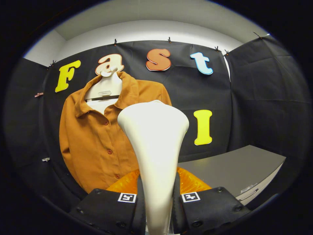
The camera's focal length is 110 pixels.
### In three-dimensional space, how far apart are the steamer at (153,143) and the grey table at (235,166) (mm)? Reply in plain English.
Approximately 423 mm.

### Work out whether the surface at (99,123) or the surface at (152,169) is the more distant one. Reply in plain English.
The surface at (99,123), by depth.

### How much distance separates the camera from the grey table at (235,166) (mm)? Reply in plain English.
Looks like 299 mm.

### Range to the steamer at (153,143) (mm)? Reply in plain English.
It's 108 mm away.

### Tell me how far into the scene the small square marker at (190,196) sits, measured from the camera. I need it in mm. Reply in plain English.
It's 56 mm away.

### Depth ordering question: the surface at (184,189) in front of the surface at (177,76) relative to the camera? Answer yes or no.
Yes.

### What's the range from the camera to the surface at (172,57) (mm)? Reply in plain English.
The depth is 723 mm.

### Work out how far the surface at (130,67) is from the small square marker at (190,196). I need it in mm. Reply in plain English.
Roughly 831 mm in a straight line.

